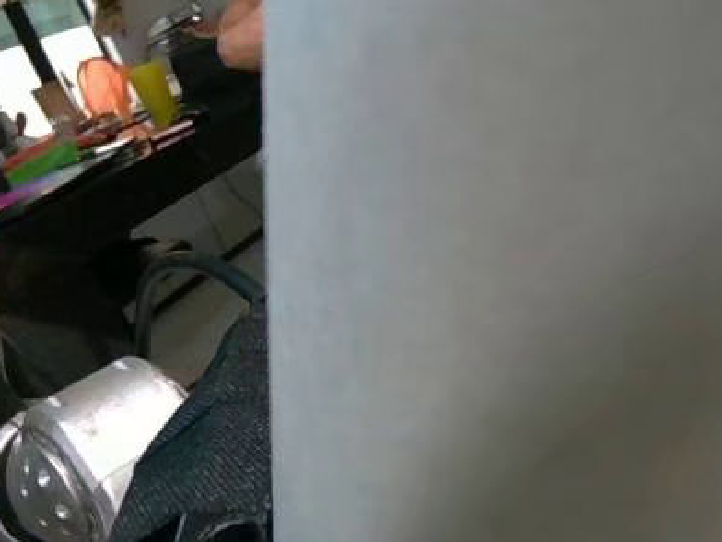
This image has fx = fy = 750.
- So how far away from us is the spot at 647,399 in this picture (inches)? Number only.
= 2.0
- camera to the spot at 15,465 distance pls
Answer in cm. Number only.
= 31.2
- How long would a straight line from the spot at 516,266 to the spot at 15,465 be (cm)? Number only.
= 31.3
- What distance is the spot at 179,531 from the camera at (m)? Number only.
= 0.068
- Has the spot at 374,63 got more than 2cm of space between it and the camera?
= yes
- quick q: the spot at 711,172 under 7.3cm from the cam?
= yes
